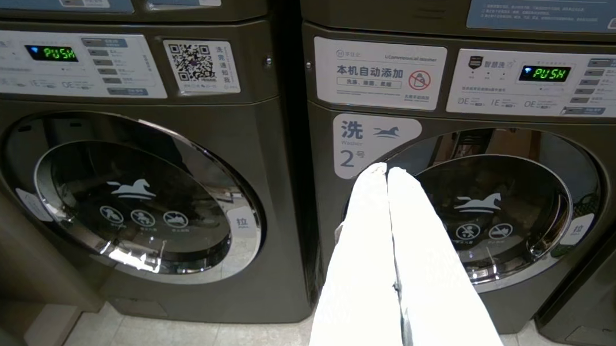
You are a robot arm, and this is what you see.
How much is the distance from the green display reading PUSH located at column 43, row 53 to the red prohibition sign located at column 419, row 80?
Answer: About 23 in
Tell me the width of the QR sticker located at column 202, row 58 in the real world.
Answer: About 4 in
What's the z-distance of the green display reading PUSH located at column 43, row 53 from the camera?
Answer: About 23 in
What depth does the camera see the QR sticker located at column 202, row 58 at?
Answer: About 23 in
